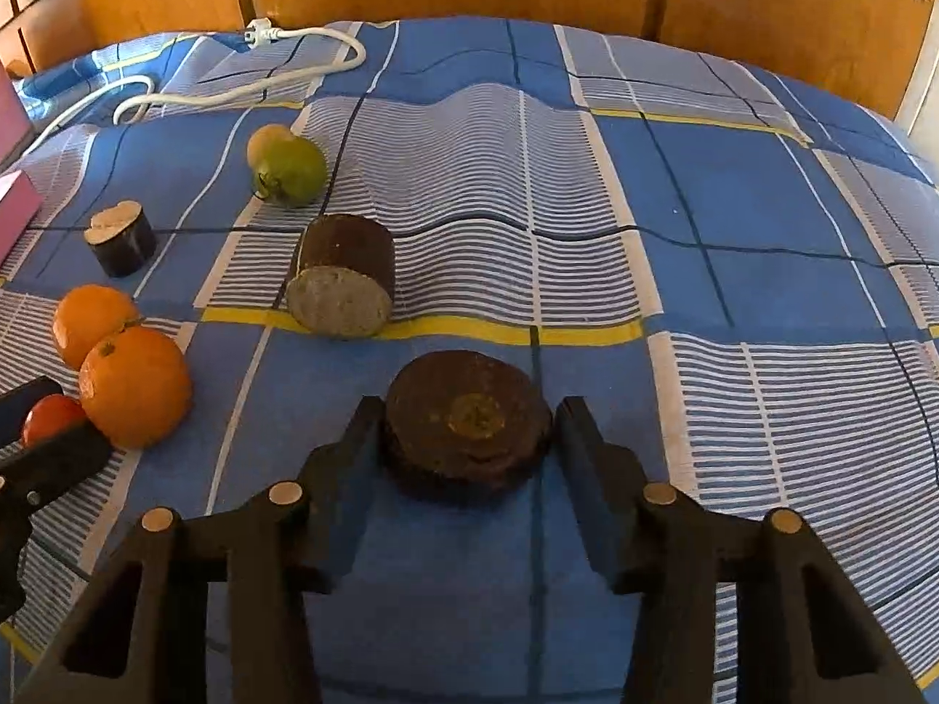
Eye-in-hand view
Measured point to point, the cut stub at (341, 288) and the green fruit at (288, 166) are 8.0 centimetres apart.
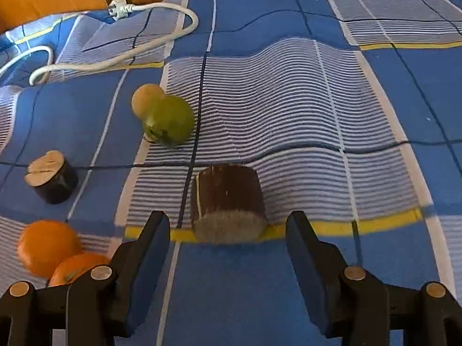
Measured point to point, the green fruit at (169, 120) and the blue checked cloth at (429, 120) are 16.9 centimetres apart.
